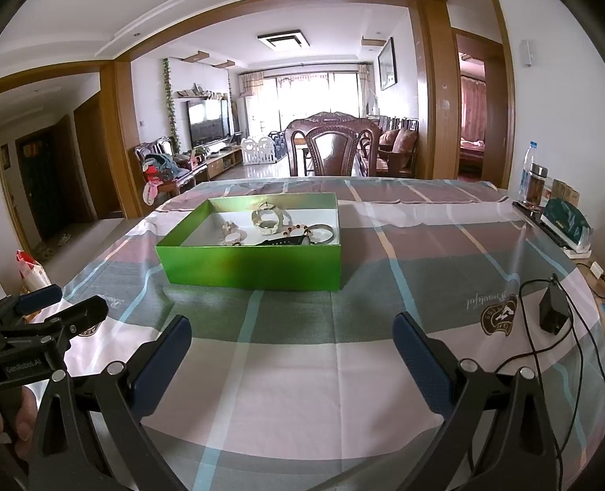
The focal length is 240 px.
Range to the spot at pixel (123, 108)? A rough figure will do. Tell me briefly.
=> Estimated at 216 cm.
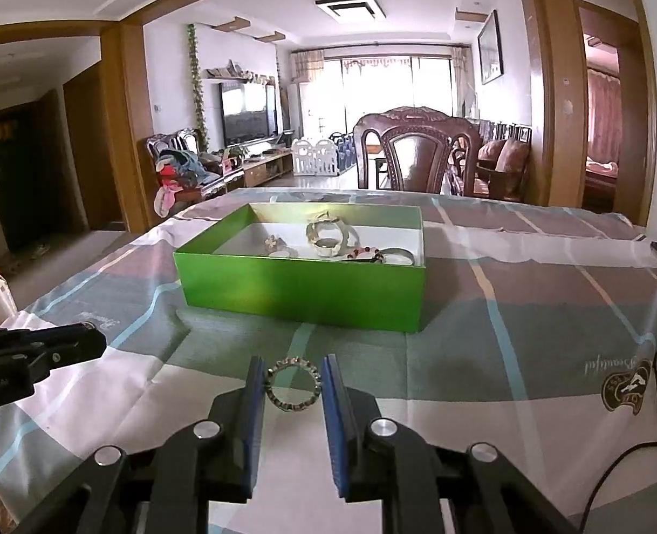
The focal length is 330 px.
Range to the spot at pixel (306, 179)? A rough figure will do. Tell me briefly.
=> Estimated at 485 cm.
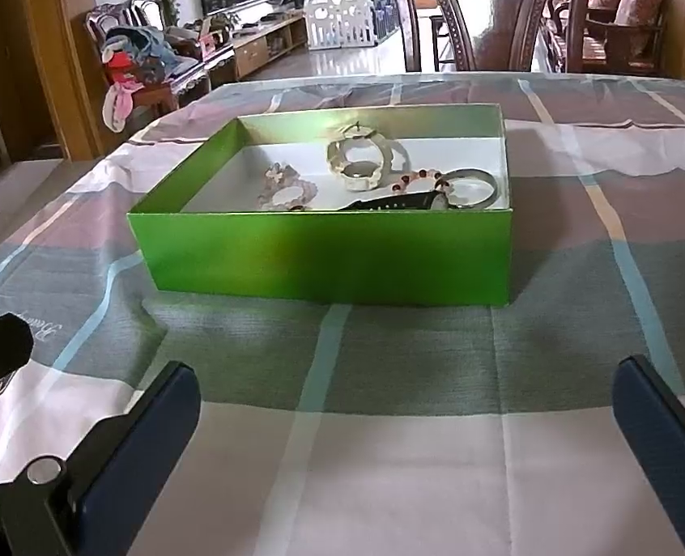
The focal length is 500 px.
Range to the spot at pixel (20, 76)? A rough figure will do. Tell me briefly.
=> Estimated at 305 cm.
